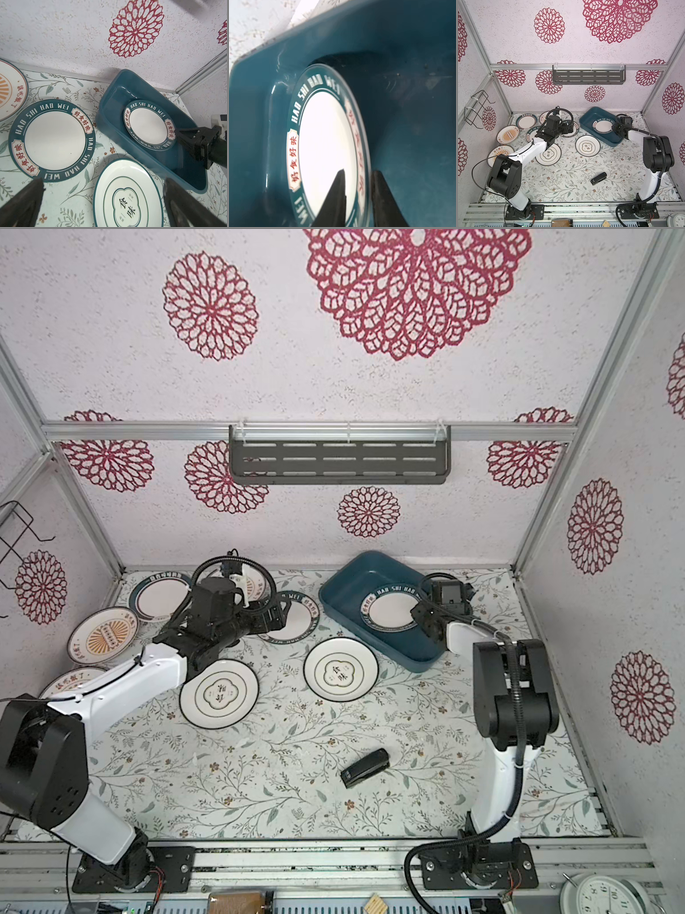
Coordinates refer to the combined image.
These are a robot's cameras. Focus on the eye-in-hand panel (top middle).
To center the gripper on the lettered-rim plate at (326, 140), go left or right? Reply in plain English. Left, that's it.
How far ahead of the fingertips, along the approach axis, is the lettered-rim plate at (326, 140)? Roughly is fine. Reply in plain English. 6 centimeters or so.
